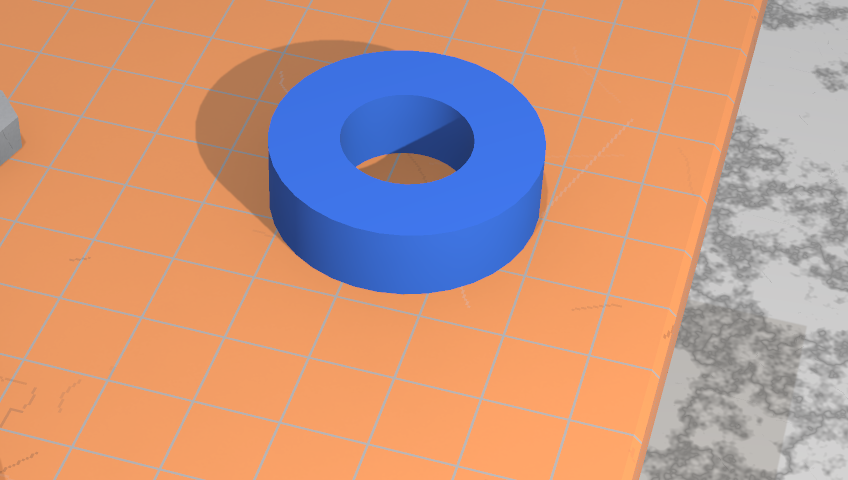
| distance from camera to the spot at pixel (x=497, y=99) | 19 in. |
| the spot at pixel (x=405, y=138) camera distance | 20 in. |
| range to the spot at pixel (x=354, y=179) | 18 in. |
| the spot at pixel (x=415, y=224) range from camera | 18 in. |
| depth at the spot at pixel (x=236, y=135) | 20 in. |
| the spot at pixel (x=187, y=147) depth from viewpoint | 20 in. |
